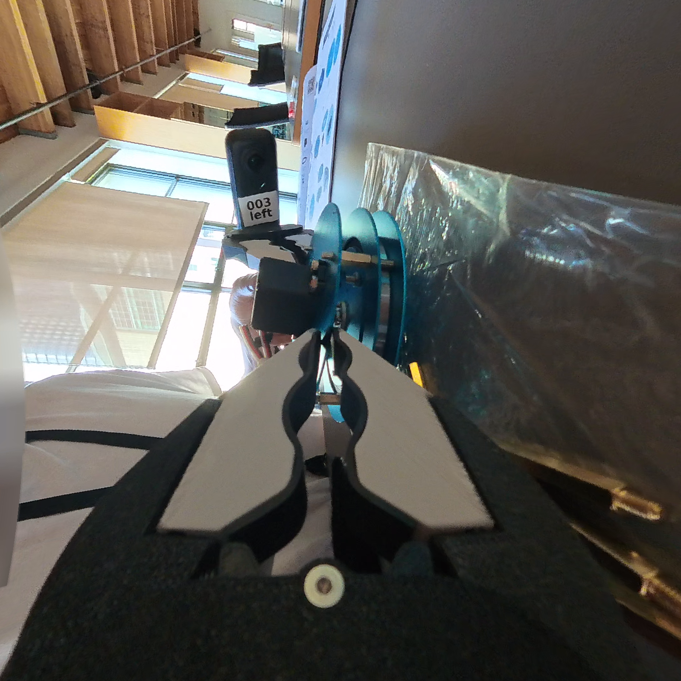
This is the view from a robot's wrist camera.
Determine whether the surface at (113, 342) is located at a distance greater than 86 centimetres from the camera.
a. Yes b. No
a
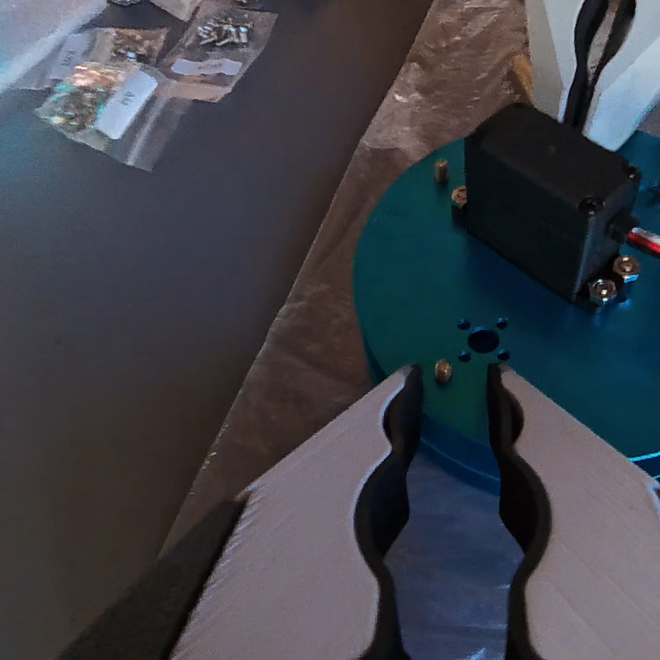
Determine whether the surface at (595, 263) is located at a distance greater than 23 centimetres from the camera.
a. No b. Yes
a
